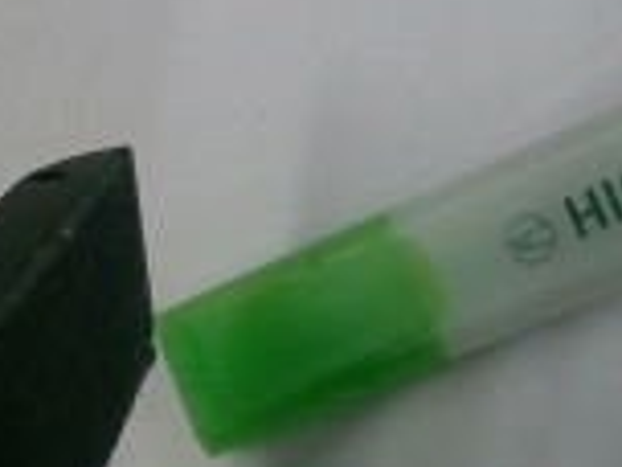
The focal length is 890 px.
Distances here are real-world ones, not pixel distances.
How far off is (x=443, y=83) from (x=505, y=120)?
0.011m

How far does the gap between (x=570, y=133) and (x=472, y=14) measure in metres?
0.029

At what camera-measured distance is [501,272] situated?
0.123 meters

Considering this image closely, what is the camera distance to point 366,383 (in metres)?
0.127

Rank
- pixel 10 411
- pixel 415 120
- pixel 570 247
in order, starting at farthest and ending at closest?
pixel 415 120
pixel 570 247
pixel 10 411

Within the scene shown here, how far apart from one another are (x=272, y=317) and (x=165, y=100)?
0.147 feet

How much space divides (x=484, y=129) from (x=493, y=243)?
2.4 centimetres

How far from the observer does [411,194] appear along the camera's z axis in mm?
141

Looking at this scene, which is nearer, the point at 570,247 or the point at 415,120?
the point at 570,247

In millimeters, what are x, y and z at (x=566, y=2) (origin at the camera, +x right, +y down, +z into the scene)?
(40, -36, 140)

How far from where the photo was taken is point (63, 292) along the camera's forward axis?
8.8 cm

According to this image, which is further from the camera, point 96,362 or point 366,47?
point 366,47

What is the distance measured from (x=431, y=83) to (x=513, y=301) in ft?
0.129

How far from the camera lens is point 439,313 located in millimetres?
124

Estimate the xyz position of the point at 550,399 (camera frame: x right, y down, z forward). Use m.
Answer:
(0.037, 0.025, 0.133)

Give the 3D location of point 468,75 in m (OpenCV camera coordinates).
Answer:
(0.025, -0.025, 0.141)

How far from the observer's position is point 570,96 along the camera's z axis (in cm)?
13.8

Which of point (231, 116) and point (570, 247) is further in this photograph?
point (231, 116)

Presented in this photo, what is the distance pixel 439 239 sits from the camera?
0.410 ft

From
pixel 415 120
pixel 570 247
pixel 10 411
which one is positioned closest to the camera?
pixel 10 411

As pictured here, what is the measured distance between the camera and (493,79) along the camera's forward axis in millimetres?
140

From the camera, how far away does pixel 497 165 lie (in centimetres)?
12.7

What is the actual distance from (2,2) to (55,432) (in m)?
0.097
